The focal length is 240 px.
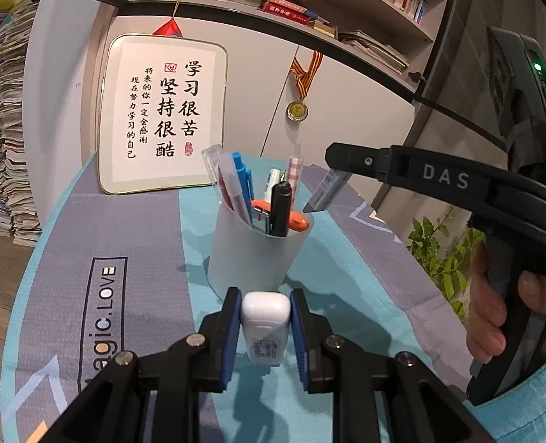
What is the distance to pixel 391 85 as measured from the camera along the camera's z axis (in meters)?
0.68

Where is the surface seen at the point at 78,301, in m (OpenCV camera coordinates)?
(-0.171, 0.068, 0.150)

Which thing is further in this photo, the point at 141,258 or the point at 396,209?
the point at 396,209

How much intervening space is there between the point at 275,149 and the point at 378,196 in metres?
0.55

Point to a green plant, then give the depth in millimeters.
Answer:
(443, 254), 669 millimeters

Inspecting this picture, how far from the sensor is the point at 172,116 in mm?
300

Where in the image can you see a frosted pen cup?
(256, 254)

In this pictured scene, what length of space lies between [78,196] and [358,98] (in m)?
0.78

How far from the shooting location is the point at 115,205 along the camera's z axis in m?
0.26

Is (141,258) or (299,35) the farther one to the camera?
(299,35)

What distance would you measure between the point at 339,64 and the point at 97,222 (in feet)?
2.38

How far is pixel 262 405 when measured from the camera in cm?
14.0

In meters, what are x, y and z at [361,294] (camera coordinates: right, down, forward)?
(0.112, 0.091, 0.279)

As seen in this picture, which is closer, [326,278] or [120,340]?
[120,340]

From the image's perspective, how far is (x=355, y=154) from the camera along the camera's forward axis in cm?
14.1

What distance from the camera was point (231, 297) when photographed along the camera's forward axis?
10.5cm

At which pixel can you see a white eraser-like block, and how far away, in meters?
(266, 331), 0.107 meters

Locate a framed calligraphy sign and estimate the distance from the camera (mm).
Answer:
(162,117), 292 mm

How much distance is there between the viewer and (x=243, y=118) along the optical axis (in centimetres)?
63.5

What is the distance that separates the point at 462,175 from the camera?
0.205 ft

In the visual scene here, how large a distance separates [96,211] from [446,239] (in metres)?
0.93
